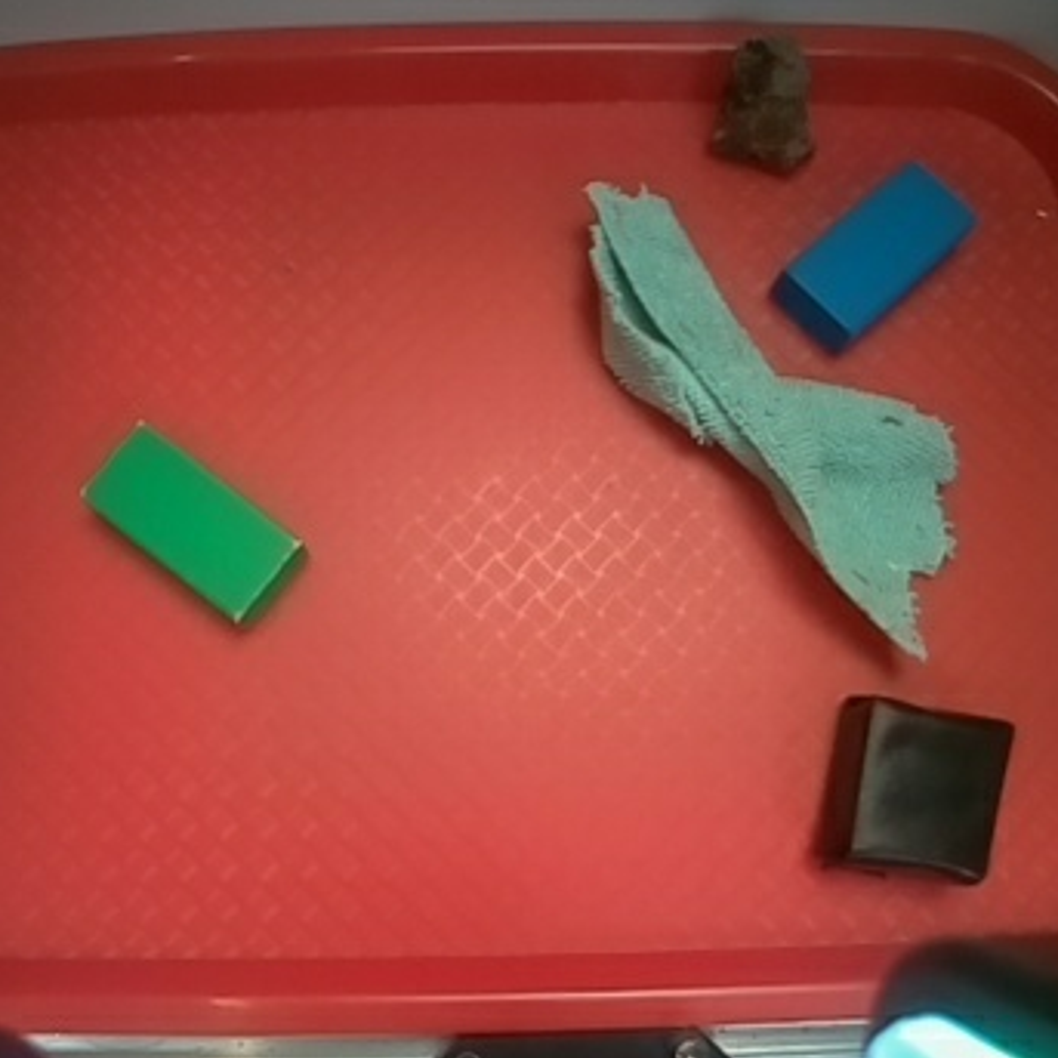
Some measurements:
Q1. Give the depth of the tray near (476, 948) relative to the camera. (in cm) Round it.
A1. It's about 29 centimetres away.

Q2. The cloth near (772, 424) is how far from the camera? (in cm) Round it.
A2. The camera is 29 centimetres from the cloth near (772, 424).

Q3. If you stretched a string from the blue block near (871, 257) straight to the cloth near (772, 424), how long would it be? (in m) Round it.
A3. Straight line: 0.07 metres.

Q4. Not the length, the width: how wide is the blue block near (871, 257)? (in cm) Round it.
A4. Close to 3 centimetres.

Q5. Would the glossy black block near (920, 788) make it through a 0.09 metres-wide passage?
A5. yes

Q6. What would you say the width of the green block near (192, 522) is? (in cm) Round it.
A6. Somewhere near 3 centimetres.

